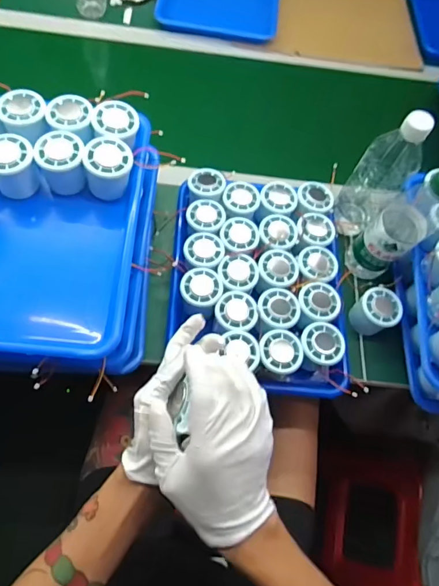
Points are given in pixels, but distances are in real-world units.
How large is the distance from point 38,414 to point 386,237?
0.74m

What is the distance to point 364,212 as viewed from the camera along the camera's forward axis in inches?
26.85

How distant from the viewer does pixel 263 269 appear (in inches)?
23.53

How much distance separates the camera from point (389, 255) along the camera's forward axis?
0.59m

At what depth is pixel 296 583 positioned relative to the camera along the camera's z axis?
355mm

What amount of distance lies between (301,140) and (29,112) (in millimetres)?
539

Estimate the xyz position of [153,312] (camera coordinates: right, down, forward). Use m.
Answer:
(-0.098, 0.029, 0.625)

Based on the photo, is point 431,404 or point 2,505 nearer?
point 431,404

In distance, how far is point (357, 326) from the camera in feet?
2.09

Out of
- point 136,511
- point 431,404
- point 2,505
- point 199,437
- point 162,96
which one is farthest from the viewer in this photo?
point 162,96

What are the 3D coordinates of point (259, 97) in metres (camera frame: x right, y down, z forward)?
(0.081, -0.398, 0.855)

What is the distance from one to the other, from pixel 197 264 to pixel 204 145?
479 mm

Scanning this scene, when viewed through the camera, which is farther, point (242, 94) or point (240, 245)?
point (242, 94)

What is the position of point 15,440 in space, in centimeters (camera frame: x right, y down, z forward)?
(-41.8, 30.0, 86.2)

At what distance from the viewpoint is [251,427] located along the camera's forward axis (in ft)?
1.13

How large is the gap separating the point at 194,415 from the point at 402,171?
1.462ft

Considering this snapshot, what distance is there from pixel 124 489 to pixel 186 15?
0.89 metres

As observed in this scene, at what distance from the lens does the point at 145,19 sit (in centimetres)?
86.7

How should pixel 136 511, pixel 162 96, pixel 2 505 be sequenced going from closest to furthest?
pixel 136 511 < pixel 2 505 < pixel 162 96

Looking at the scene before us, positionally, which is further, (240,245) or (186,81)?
(186,81)

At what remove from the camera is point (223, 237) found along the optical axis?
60.7 cm

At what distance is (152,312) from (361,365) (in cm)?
31.3

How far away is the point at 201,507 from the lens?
1.105ft
